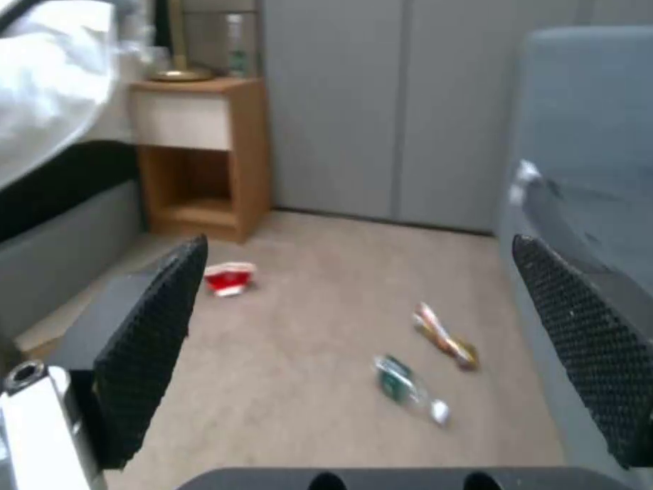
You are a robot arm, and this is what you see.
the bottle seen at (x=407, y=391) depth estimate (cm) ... 73.8
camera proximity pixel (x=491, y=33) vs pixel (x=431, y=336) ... pixel (x=431, y=336)
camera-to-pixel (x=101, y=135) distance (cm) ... 109.2
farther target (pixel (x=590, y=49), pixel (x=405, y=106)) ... pixel (x=405, y=106)
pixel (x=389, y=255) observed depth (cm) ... 128.2
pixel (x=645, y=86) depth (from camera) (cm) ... 96.6
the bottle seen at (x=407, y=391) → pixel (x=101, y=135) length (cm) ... 106.8
